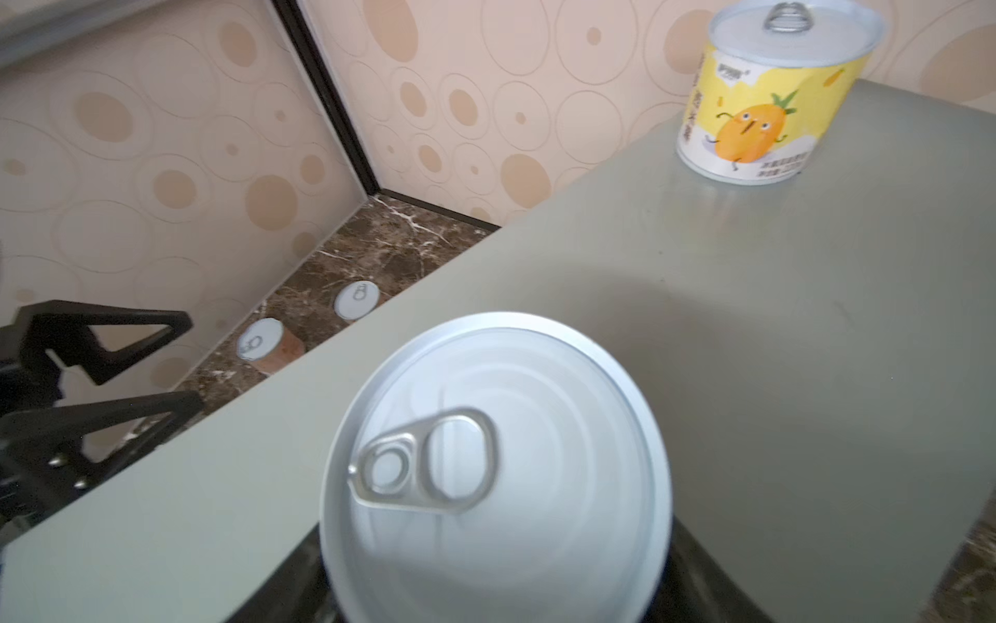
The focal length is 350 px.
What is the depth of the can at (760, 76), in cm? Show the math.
Actual size ≈ 7.2 cm
Edges: (708, 45), (832, 119)
Size in the image = sqrt((832 - 708)^2 + (119 - 45)^2) = 144 px
Depth = focal length * actual size / size in the image = 350 * 7.2 / 144 = 17.5 cm
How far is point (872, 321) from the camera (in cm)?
15.1
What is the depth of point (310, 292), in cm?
69.8
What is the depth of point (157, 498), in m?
0.148
